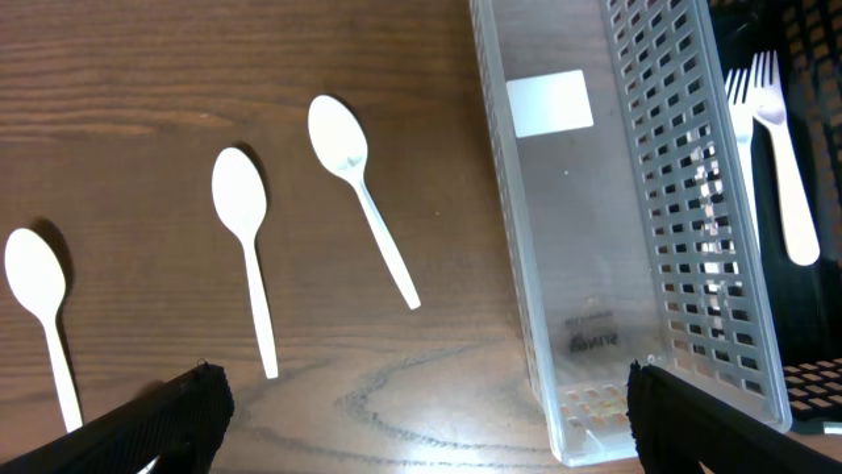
(1) How far is the white fork located at <765, 91> from the fingertips, broken down into sideways, up-down and forward-back?
Solution: Right 25.5 centimeters, then up 3.1 centimeters, then forward 26.2 centimeters.
(2) In this wrist-cam shot, is the white plastic spoon located at <33, 269> on the left or the right side of the fingers?
Solution: Left.
(3) Please estimate how far the white plastic spoon located at <33, 269> lies ahead of the gripper tips along its pointing axis.
Solution: Roughly 19.4 centimeters.
